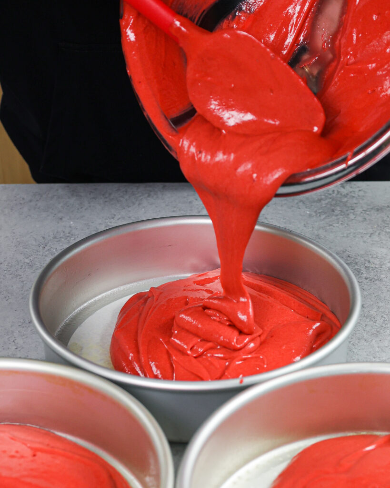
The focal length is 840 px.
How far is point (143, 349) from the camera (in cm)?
48.8
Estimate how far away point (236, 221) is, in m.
0.476
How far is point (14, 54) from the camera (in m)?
0.679
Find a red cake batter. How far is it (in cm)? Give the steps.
Pixel: (212, 336)
Endpoints: (112, 338), (336, 320)
Apparent size = √((336 − 112)² + (338 − 320)²) = 225 px
Real size ≈ 13.4 cm
Depth = focal length × real size / apparent size = 840 × 13.4 / 225 = 50.0 cm
